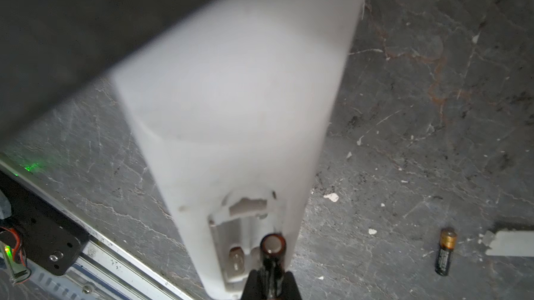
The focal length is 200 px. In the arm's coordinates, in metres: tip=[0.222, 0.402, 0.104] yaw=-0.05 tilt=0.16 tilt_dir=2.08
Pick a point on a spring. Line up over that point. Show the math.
Spring: pixel (235, 261)
Going straight down, the gripper lands at: (279, 189)
Gap right in the picture: about -0.016 m
Gap up in the picture: about 0.007 m, after correcting for the viewing angle (in raw pixels, the point is below the landing spot)
Picture right, in the arm's axes = (cos(yaw), sin(yaw)) = (cos(-0.05), sin(-0.05)) = (0.999, -0.050)
Picture up, in the arm's axes = (-sin(yaw), cos(yaw)) = (0.050, 0.999)
Move = gap right * picture right + gap up * picture up = -0.016 * (0.999, -0.050) + 0.007 * (0.050, 0.999) = (-0.016, 0.008) m
Goal = tip + move = (0.222, 0.402) + (-0.016, 0.008) = (0.206, 0.410) m
Length of the move = sqrt((-0.016)^2 + 0.008^2) = 0.018 m
Lined up already (within 0.02 m)? 0.018 < 0.02, so yes
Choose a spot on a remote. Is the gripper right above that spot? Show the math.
Remote: pixel (235, 111)
Going straight down, the gripper lands at: (279, 189)
Gap right in the picture: about -0.005 m
Gap up in the picture: about 0.075 m
Picture right, in the arm's axes = (cos(yaw), sin(yaw)) = (cos(-0.05), sin(-0.05)) = (0.999, -0.050)
Picture up, in the arm's axes = (-sin(yaw), cos(yaw)) = (0.050, 0.999)
Move = gap right * picture right + gap up * picture up = -0.005 * (0.999, -0.050) + 0.075 * (0.050, 0.999) = (-0.001, 0.075) m
Goal = tip + move = (0.222, 0.402) + (-0.001, 0.075) = (0.221, 0.477) m
Length of the move = sqrt((-0.001)^2 + 0.075^2) = 0.075 m
Lined up (within 0.02 m)? 0.075 >= 0.02, so no
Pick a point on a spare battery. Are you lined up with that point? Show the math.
Spare battery: pixel (445, 251)
Going straight down, the gripper lands at: (279, 189)
Gap right in the picture: about 0.152 m
Gap up in the picture: about -0.048 m
Picture right, in the arm's axes = (cos(yaw), sin(yaw)) = (cos(-0.05), sin(-0.05)) = (0.999, -0.050)
Picture up, in the arm's axes = (-sin(yaw), cos(yaw)) = (0.050, 0.999)
Move = gap right * picture right + gap up * picture up = 0.152 * (0.999, -0.050) + (-0.048) * (0.050, 0.999) = (0.149, -0.056) m
Goal = tip + move = (0.222, 0.402) + (0.149, -0.056) = (0.371, 0.346) m
Length of the move = sqrt(0.149^2 + (-0.056)^2) = 0.159 m
Lined up (within 0.02 m)? 0.159 >= 0.02, so no
